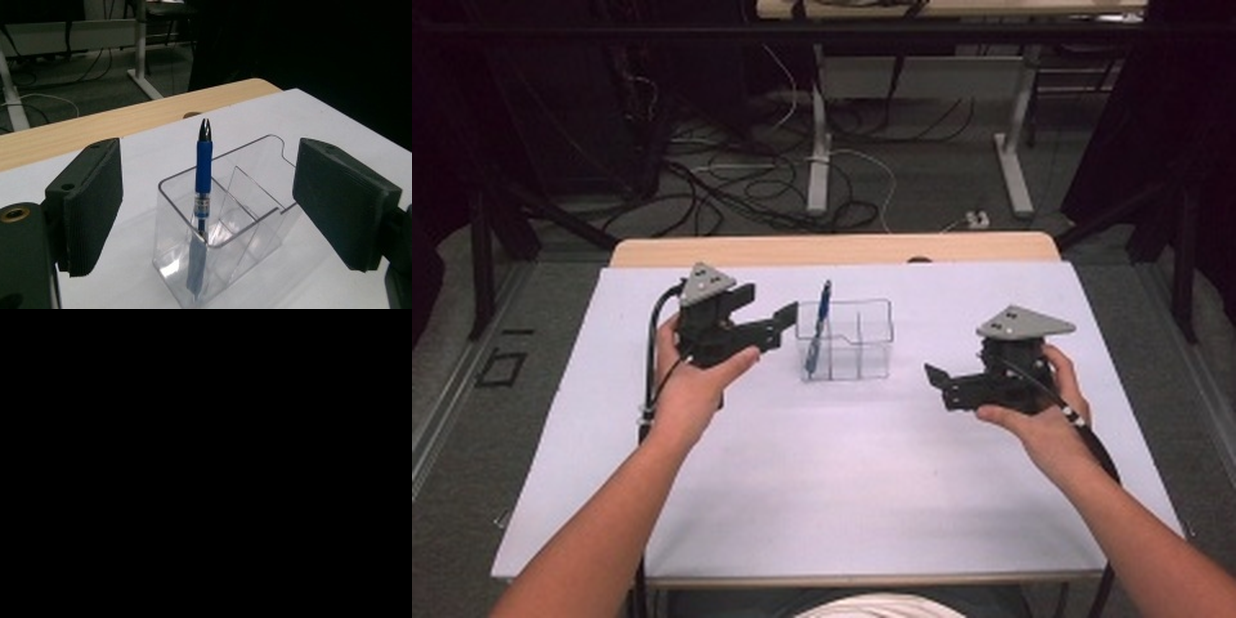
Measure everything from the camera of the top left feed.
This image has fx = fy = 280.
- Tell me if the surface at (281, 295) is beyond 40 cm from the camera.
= Nope.
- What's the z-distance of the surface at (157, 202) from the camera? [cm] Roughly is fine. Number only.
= 20
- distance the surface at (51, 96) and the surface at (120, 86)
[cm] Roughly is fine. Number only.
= 42
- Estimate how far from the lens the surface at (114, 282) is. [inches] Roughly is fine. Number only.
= 9
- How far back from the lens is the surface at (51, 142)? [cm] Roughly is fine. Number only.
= 38
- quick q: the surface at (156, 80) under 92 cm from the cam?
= Nope.
